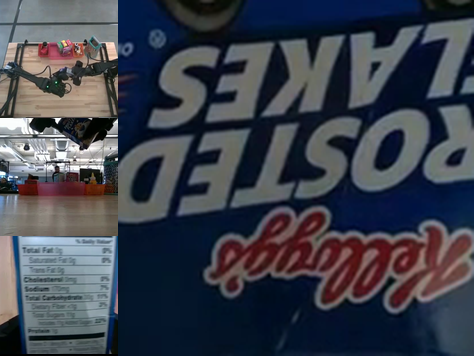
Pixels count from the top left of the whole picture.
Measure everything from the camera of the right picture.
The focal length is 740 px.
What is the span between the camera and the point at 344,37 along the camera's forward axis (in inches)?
3.16

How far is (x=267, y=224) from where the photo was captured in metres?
0.081

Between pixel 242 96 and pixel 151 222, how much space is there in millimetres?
17

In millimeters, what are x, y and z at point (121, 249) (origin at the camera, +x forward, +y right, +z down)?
(80, -19, 8)

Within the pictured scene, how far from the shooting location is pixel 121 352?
0.081 m

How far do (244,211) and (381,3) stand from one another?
0.089ft

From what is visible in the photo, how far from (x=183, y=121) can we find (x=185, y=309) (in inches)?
0.80

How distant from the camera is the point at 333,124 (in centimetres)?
8.1

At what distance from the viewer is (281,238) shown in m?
0.081

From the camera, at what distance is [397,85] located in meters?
0.081

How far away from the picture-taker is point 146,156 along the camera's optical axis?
0.080m

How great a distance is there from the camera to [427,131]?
3.21 inches

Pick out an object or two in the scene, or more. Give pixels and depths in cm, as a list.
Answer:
- box (338, 49): 8.0 cm

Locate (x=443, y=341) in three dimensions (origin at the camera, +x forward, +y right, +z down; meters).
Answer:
(0.083, 0.016, 0.018)
